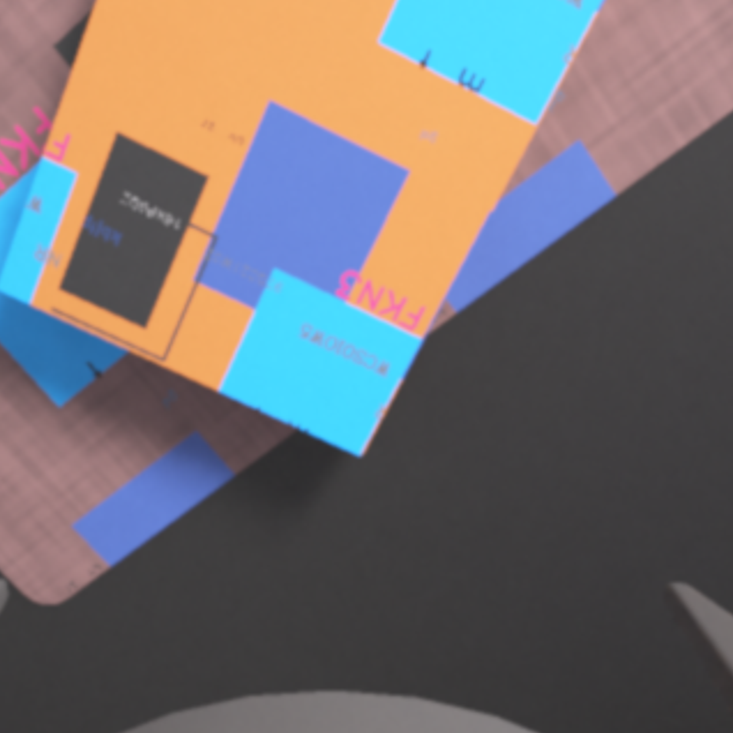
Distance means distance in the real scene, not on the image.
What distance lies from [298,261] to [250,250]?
0.066 ft

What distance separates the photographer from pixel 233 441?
459 mm

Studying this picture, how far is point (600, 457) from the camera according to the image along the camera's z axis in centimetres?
46.5

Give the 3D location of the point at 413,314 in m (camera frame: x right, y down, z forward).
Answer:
(0.019, -0.021, 0.411)

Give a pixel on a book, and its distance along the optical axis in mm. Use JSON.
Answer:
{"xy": [319, 93], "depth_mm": 387}

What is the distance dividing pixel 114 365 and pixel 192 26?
15.2 cm

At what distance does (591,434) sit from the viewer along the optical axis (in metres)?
0.461

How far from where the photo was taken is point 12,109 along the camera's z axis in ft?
1.366

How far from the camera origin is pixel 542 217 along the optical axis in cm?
43.2

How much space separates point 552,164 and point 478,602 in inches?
8.33

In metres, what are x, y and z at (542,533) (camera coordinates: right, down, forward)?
(0.086, 0.081, 0.475)

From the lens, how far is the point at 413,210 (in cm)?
40.0

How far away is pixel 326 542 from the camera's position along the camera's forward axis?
475 millimetres

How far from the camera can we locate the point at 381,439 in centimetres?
46.1
